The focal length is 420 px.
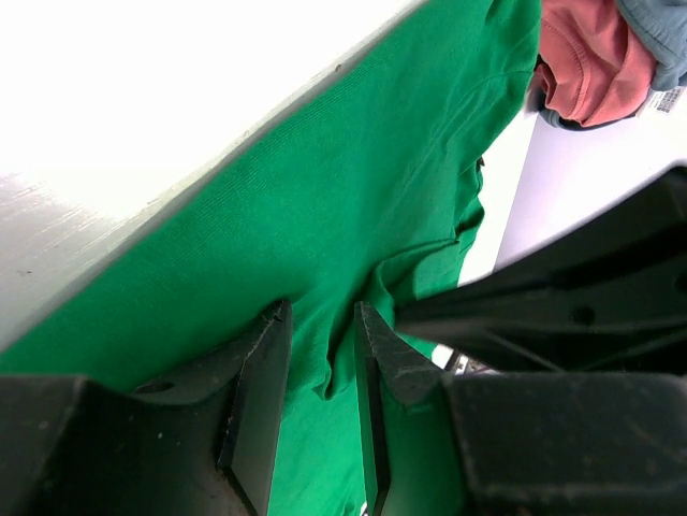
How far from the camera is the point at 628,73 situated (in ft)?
0.988

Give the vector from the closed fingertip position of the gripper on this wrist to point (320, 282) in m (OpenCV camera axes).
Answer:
(0.000, -0.009, 0.012)

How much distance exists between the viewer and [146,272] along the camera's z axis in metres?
0.093

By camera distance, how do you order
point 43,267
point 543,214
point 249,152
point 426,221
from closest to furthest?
point 43,267, point 249,152, point 426,221, point 543,214

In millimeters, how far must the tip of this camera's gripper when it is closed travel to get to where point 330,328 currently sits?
33

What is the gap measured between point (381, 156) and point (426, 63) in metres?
0.043

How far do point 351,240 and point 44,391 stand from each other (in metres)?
0.142

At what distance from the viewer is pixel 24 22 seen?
0.061m

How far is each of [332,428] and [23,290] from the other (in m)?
0.201

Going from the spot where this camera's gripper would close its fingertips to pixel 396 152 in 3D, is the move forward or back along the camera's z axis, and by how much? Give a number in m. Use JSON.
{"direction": "forward", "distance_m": 0.030}

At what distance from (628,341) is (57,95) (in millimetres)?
193

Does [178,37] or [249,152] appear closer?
[178,37]

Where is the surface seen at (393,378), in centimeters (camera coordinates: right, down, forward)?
(1.1, 2.2, 7.9)

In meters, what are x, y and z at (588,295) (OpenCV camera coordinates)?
(0.097, 0.013, 0.160)

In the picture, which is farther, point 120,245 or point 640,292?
point 640,292

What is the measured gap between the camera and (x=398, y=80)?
16.0 cm

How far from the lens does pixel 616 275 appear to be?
15.9 cm

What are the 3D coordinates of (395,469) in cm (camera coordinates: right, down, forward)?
(0.9, 3.1, 6.3)

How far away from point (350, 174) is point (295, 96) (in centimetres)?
4.1

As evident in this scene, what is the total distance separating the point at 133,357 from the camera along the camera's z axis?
0.317 ft

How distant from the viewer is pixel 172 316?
0.339 feet

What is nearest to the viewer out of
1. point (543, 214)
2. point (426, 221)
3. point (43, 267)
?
point (43, 267)

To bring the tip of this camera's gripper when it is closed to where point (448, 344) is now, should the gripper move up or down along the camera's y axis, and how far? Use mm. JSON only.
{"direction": "down", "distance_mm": 23}

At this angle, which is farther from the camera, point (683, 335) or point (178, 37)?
point (683, 335)

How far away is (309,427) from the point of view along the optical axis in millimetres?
215

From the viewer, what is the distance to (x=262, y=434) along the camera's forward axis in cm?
10.3

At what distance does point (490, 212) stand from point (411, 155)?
30.9 cm
